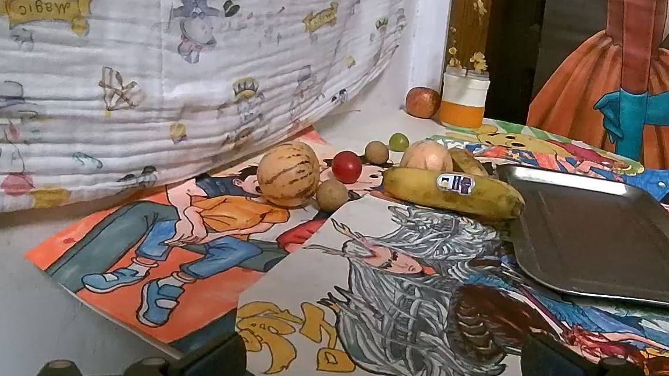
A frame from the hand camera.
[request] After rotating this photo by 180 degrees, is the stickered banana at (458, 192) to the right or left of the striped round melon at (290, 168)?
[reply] left
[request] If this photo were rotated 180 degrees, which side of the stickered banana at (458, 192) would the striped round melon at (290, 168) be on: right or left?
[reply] right
